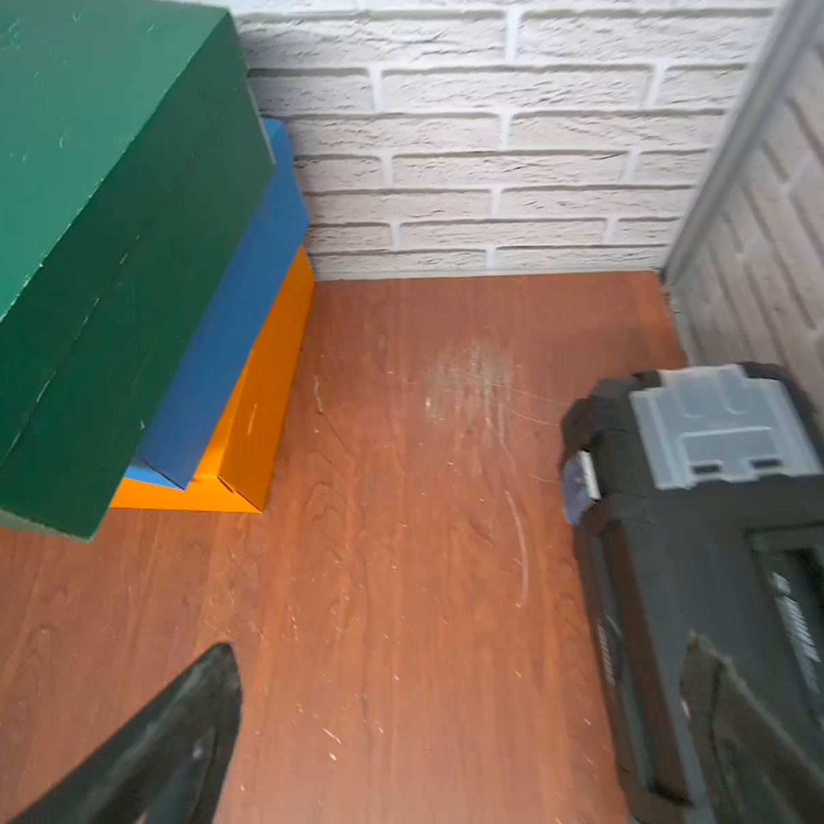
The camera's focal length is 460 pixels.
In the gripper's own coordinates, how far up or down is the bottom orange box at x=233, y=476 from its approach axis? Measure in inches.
It's 6.8 inches down.
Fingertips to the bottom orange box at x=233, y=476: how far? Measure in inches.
About 16.9 inches straight-line.
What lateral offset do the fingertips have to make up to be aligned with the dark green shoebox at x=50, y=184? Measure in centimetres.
It comes to 22.6 centimetres left.
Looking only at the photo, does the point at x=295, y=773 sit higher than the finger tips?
No.
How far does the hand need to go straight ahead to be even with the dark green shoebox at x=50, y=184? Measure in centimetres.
20.5 centimetres ahead.
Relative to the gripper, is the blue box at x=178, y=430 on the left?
yes
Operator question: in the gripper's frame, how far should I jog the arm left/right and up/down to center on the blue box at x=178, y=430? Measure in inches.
Move 9.6 inches left and 3.9 inches down.
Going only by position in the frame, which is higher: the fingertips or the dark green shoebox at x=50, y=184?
In the frame, the dark green shoebox at x=50, y=184 appears higher than the fingertips.
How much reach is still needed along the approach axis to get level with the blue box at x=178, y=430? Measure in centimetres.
26.9 centimetres from the fingertips.
